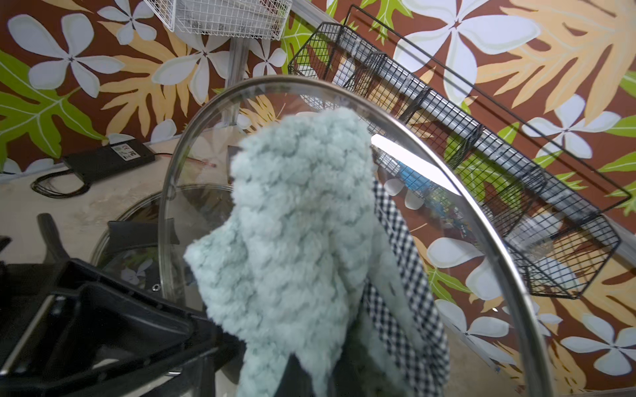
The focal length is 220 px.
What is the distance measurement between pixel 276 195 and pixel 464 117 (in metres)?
0.469

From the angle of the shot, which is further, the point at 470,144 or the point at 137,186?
the point at 137,186

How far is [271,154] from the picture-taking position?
0.064 meters

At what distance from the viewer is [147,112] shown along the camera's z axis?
0.576m

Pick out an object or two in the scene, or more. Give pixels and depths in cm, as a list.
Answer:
- cloth (303, 241): 6.5 cm

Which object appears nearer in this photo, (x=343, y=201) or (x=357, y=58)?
(x=343, y=201)

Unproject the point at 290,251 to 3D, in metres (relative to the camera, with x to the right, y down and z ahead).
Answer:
(-0.007, 0.014, 0.064)

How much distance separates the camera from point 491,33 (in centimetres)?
37.1

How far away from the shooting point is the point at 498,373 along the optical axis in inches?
22.84

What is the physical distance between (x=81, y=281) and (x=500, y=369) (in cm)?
86.0

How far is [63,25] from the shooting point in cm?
37.3

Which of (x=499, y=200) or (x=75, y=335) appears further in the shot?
(x=499, y=200)

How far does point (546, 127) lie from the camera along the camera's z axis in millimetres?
380

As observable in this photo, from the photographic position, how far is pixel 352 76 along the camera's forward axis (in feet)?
1.673

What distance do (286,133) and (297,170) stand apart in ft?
0.036

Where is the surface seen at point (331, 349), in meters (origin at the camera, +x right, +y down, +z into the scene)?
(0.004, 0.041, 0.064)

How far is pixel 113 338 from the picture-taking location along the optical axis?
0.394ft

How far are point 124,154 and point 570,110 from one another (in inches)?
33.67
